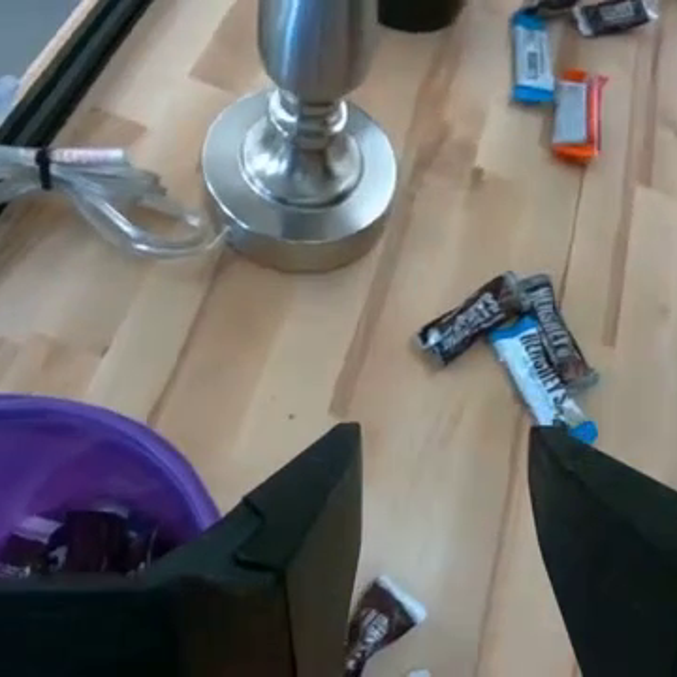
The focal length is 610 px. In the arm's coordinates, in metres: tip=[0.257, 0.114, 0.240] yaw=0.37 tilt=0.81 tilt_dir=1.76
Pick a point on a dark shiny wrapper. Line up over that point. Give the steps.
Dark shiny wrapper: pixel (493, 303)
Going straight down, the gripper lands at: (332, 572)
Error right in the image ≈ 0.097 m
Error up in the image ≈ 0.165 m
Image right, in the arm's axes = (cos(yaw), sin(yaw)) = (cos(0.37), sin(0.37)) = (0.932, 0.362)
Image up, in the arm's axes = (-sin(yaw), cos(yaw)) = (-0.362, 0.932)
Move = error right × image right + error up × image up = 0.097 × (0.932, 0.362) + 0.165 × (-0.362, 0.932) = (0.031, 0.189) m
Target = tip + move = (0.257, 0.114) + (0.031, 0.189) = (0.288, 0.303) m
Length of the move = √(0.031² + 0.189²) = 0.192 m
Lined up before moving (within 0.02 m)? 0.192 ≥ 0.02, so no
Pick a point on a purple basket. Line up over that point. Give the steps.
Purple basket: pixel (14, 457)
Going straight down, the gripper lands at: (332, 572)
Error right in the image ≈ -0.143 m
Error up in the image ≈ 0.036 m
Image right, in the arm's axes = (cos(yaw), sin(yaw)) = (cos(0.37), sin(0.37)) = (0.932, 0.362)
Image up, in the arm's axes = (-sin(yaw), cos(yaw)) = (-0.362, 0.932)
Move = error right × image right + error up × image up = -0.143 × (0.932, 0.362) + 0.036 × (-0.362, 0.932) = (-0.146, -0.018) m
Target = tip + move = (0.257, 0.114) + (-0.146, -0.018) = (0.111, 0.096) m
Length of the move = √((-0.146)² + (-0.018)²) = 0.147 m
Lined up before moving (within 0.02 m)? 0.147 ≥ 0.02, so no
